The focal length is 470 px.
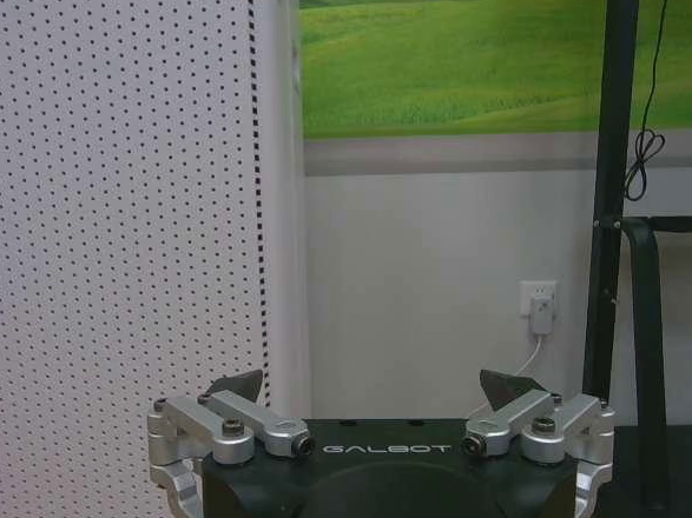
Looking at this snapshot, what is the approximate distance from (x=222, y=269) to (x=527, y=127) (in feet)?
2.585

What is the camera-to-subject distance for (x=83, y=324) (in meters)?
0.592

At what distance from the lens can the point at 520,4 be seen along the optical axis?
39.70 inches

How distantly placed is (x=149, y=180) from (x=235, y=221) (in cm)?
11.6

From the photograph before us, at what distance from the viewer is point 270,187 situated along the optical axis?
57.7 cm

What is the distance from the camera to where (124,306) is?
587 mm

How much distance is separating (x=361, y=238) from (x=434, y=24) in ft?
1.627

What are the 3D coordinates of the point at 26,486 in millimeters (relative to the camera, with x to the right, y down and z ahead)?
(-438, 313, 624)

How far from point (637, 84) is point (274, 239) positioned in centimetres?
91.8

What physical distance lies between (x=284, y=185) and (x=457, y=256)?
592 millimetres

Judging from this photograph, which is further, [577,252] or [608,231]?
[577,252]

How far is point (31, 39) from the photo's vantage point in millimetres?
552

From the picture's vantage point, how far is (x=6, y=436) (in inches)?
24.25

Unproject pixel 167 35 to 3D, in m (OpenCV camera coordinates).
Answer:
(-0.208, -0.261, 0.547)

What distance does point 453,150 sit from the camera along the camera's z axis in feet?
3.459

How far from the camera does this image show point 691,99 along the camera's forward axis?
1015mm

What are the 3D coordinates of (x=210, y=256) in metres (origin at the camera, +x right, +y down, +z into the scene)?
(-0.168, -0.003, 0.576)

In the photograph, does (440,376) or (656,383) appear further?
(440,376)

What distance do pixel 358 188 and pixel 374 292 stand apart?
0.808 feet

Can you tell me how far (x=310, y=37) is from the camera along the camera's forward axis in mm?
1037

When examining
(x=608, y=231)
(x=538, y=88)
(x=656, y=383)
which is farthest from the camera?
(x=538, y=88)

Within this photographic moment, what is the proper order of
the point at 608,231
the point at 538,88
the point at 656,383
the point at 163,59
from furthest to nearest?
the point at 538,88
the point at 608,231
the point at 656,383
the point at 163,59

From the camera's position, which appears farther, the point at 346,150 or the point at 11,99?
the point at 346,150
